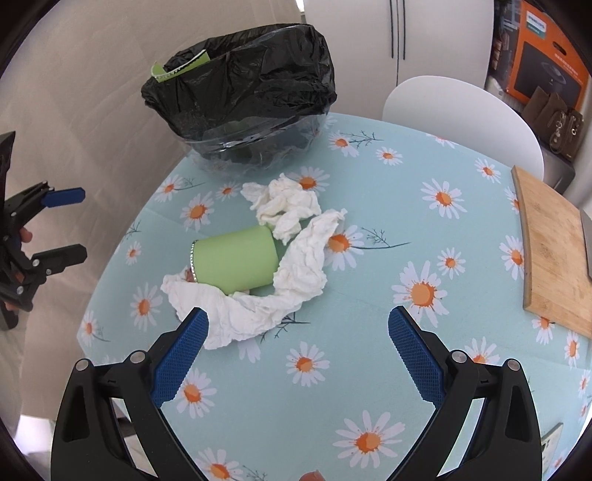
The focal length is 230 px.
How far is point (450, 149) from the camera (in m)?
0.29
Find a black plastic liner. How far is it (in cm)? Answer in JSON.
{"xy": [255, 95], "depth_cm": 17.5}
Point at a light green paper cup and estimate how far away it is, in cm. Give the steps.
Position in the image: (234, 259)
Opposite edges: (224, 234), (239, 291)
Size in pixels = √((239 − 224)² + (291 − 234)²) = 59 px
Actual size ≈ 5.6 cm
Distance from the camera = focal length × actual size ÷ size in pixels = 230 × 5.6 ÷ 59 = 21.8 cm
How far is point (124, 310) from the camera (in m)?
0.25
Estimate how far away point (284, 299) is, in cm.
19.2
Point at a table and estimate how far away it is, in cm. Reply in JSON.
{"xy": [333, 388], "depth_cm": 17.6}
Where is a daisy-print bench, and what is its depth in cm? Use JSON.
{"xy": [370, 333], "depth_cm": 19.4}
